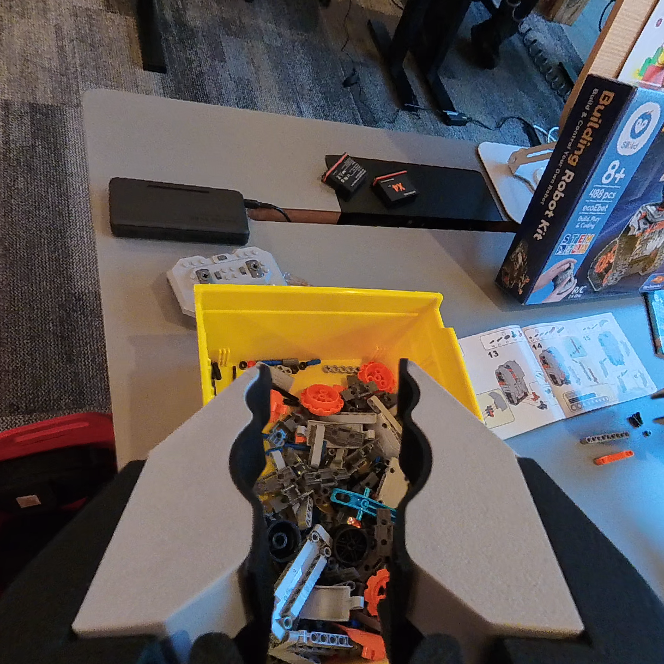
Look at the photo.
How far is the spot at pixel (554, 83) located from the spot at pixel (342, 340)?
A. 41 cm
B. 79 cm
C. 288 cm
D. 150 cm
C. 288 cm
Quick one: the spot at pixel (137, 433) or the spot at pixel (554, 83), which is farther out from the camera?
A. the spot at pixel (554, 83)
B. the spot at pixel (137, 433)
A. the spot at pixel (554, 83)
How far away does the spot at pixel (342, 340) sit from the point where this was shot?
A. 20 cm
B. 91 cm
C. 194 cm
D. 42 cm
D. 42 cm
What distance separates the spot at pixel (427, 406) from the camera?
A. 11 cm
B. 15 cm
A. 11 cm
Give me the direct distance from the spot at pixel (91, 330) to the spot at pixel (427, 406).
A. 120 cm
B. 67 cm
A. 120 cm
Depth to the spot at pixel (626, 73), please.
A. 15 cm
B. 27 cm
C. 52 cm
C. 52 cm
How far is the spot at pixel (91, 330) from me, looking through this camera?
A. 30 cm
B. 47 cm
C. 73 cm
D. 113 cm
D. 113 cm
